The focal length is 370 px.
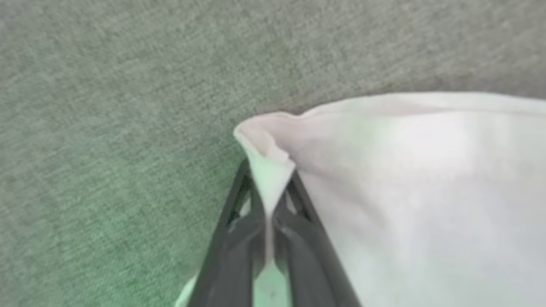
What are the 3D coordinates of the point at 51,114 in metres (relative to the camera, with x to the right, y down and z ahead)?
(-0.056, -0.010, 0.091)

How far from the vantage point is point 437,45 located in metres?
0.091

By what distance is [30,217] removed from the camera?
96 millimetres

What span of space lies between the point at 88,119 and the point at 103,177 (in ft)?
0.050

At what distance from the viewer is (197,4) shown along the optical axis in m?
0.087

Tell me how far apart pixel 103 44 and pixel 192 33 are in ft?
0.073

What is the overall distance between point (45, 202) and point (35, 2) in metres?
0.051

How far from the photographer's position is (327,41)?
0.091m

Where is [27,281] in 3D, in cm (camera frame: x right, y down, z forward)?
(-6.6, 3.4, 10.0)

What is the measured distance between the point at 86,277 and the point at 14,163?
1.38 inches

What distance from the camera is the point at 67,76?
89 millimetres

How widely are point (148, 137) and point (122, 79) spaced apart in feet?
0.052

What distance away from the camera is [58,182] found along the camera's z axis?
0.094 m

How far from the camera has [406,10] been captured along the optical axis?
8.9 centimetres

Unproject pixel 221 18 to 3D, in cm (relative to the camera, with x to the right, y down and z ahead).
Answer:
(-1.3, -3.4, 8.8)

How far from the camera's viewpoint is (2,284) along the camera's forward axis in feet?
0.331

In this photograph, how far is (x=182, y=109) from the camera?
93 millimetres
